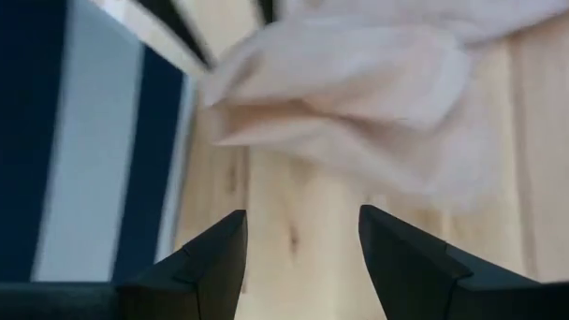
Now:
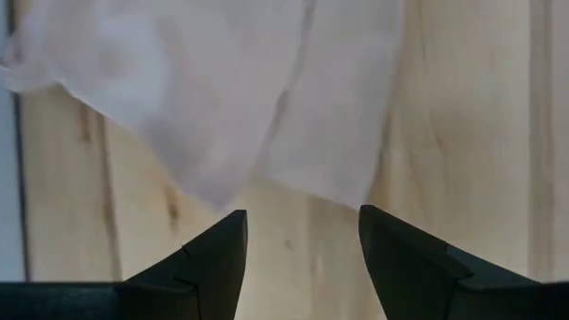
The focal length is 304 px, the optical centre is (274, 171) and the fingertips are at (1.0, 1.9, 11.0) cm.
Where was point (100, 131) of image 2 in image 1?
[244, 184]
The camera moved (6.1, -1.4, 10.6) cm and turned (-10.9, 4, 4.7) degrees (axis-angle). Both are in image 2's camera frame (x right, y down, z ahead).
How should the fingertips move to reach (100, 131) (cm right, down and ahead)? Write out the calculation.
Same point in image 1: (244, 184)
Lens distortion: small
Corrected for the turn = (244, 184) rotated by (10.9, -4, -4.7) degrees = (221, 129)
Parallax in x = 221 - 100 = 121 px
Pixels from centre = 221 - 274 = -53 px
Depth = (focal length * move right - pixels from centre * move ahead) / parallax = (304 * 6.1 - (-53) * 10.6) / 121 = (1854.4 - (-561.8)) / 121 = 2416.2 / 121 = 20.0 cm
Right of the camera = (x - centre x) * depth / focal length = (100 - 274) * 20.0 / 304 = -11.4 cm
Down from the camera = (y - centre y) * depth / focal length = (131 - 171) * 20.0 / 304 = -2.6 cm
Offset = (right, down, depth) - fingertips = (-11.4, -2.6, 20.0) - (1.0, 1.9, 11.0) = (-12.4, -4.5, 9.0) cm
Would the fingertips close on that exact spot? no
